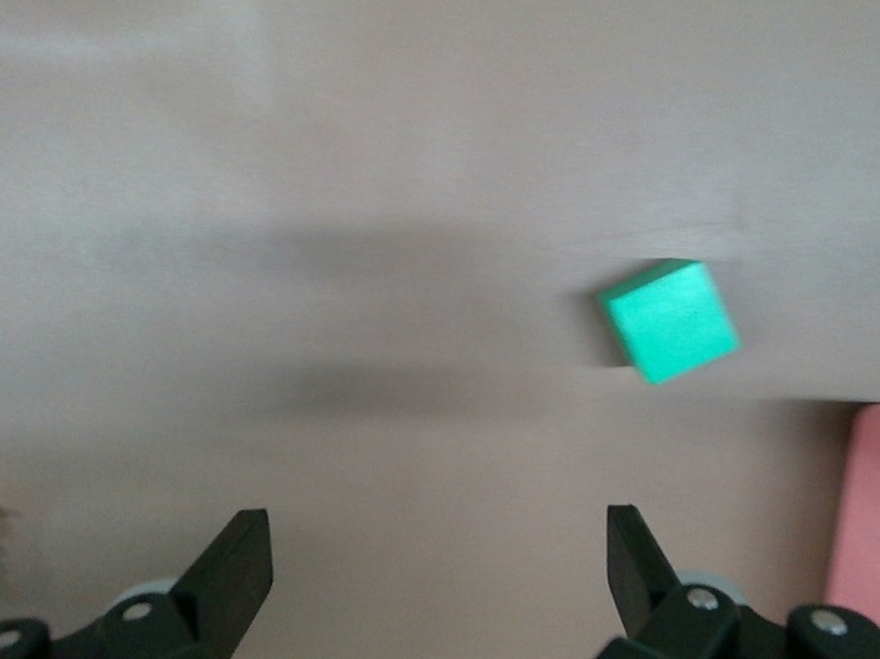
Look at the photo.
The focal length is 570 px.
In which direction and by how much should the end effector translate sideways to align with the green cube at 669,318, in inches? 4.2 to the right
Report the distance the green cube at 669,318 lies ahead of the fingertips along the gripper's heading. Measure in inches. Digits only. 4.7
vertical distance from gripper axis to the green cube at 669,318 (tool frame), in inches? 1.6 up
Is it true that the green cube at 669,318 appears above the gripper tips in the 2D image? yes
